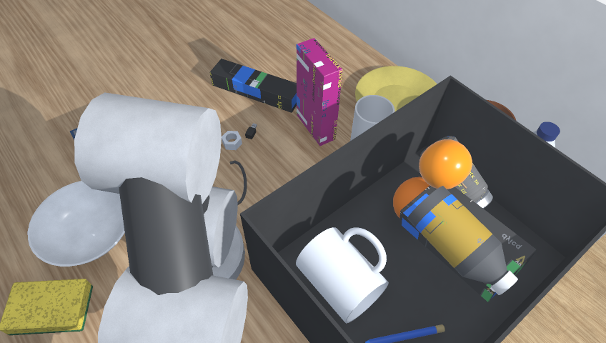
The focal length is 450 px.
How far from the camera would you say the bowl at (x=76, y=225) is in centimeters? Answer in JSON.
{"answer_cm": 73.7}
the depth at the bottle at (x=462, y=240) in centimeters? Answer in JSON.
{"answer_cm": 53.6}
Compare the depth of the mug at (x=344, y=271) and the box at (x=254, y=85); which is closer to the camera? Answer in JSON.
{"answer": "mug"}
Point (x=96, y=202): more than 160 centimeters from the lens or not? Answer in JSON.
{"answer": false}
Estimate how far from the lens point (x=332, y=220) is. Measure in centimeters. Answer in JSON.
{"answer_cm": 74.7}
